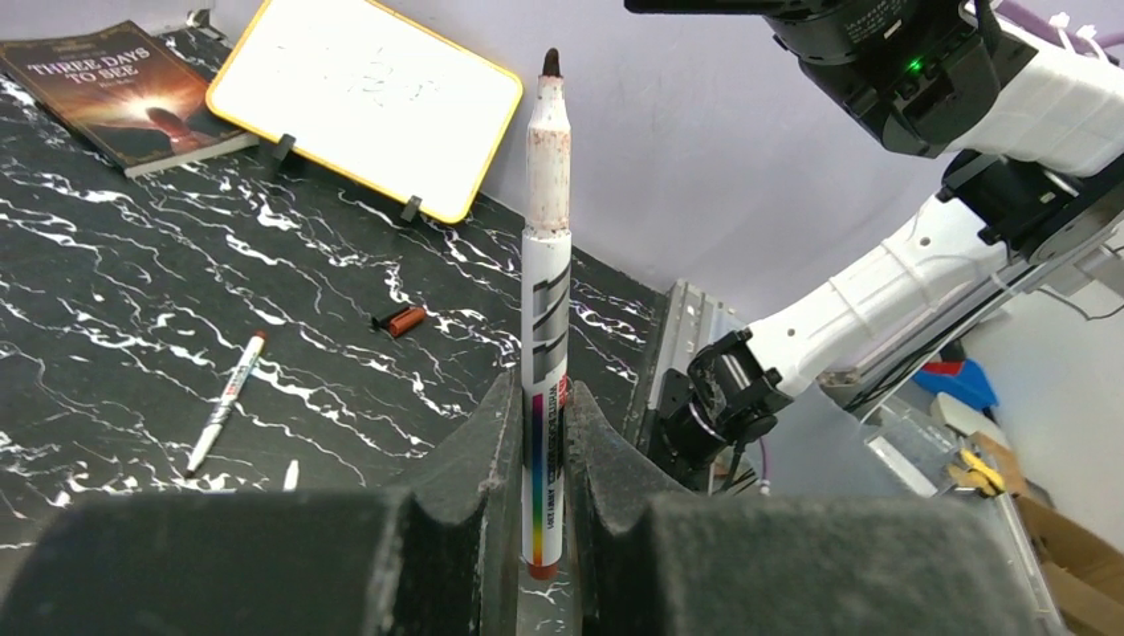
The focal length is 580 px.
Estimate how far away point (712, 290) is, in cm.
80.6
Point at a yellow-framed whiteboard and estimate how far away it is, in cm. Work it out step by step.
Pixel: (391, 105)
Edges: (243, 34), (495, 152)
Size in pixels = √((495 − 243)² + (152 − 34)²) = 278 px
Physical size ≈ 30.0 cm
Distance from the camera = focal length × physical size ÷ size in pixels = 580 × 30.0 ÷ 278 = 62.6 cm
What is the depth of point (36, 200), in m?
0.472
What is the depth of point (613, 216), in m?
0.779
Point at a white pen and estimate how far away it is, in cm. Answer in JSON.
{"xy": [228, 398], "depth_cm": 42.7}
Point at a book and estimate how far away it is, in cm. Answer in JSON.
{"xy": [106, 78], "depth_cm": 58.7}
